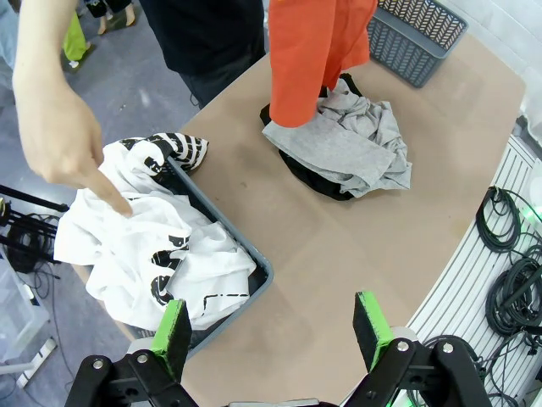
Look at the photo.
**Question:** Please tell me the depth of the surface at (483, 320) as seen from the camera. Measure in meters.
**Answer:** 0.613 m

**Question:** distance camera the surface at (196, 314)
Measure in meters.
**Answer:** 0.411 m

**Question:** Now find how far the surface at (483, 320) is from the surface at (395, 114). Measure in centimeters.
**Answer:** 56.7 cm

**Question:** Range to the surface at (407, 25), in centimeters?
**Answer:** 69.3 cm

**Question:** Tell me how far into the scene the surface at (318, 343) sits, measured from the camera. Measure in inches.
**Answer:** 19.5 in

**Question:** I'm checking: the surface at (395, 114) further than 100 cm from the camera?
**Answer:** no

